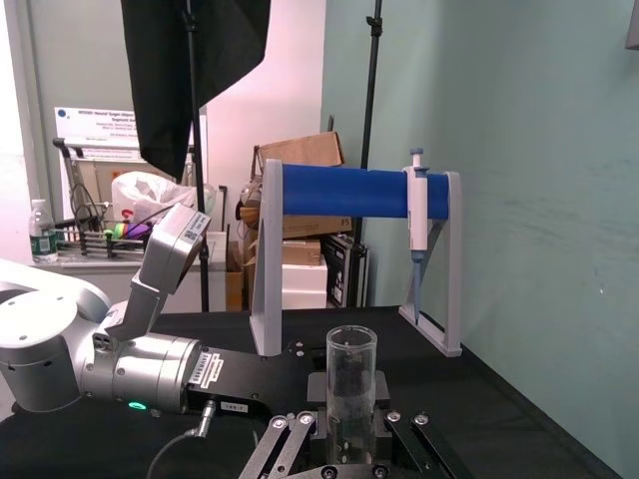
* **closest between pixel 53,38 and pixel 414,137:** pixel 414,137
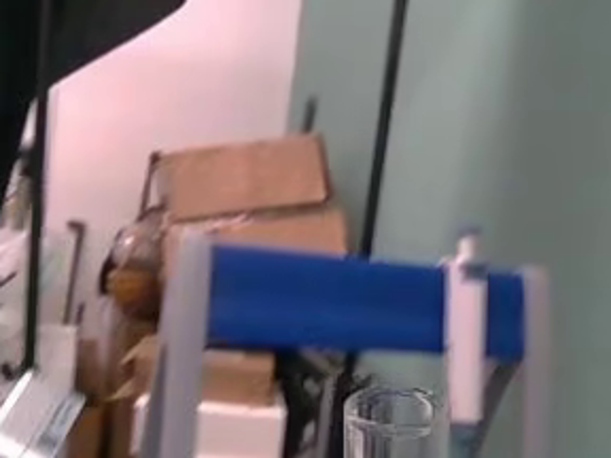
* **closest between pixel 230,37 and pixel 567,359:** pixel 567,359
